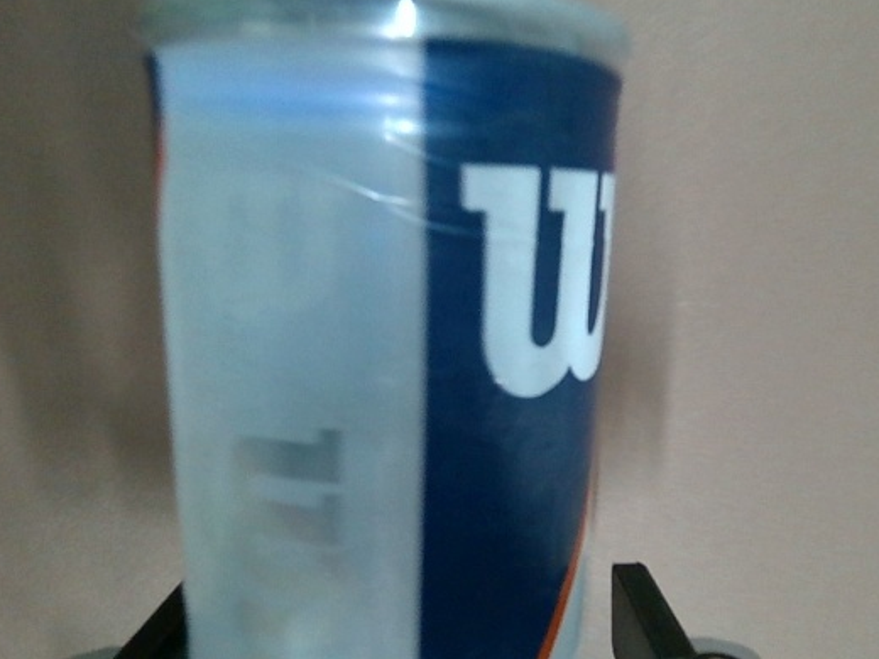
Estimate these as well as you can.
Robot, how far are your fingertips from the can @ (376, 354)? Roughly is fine. (Use "skip" if it's out of view.)
9 centimeters

